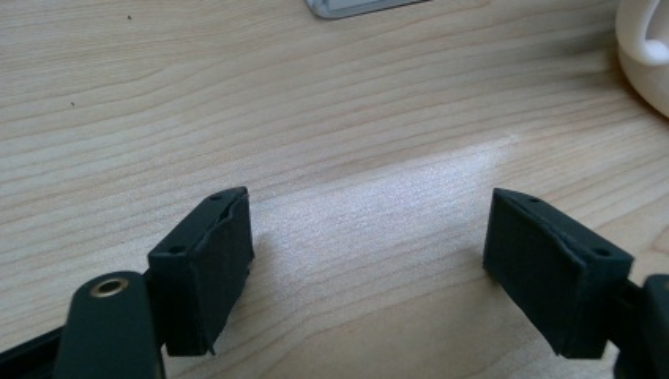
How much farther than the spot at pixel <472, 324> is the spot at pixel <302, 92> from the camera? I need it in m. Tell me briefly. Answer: The gap is 0.043 m.
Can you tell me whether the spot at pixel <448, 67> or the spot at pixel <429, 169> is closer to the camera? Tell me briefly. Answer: It's the spot at pixel <429, 169>.
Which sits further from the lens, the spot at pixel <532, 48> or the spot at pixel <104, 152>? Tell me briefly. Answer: Looks like the spot at pixel <532, 48>.
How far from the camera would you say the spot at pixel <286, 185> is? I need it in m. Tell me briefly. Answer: Somewhere near 0.119 m.
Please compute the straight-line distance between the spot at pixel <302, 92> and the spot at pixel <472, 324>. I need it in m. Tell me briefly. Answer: roughly 0.103 m
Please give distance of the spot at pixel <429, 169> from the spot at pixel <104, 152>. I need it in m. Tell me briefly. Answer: I'd say 0.118 m.
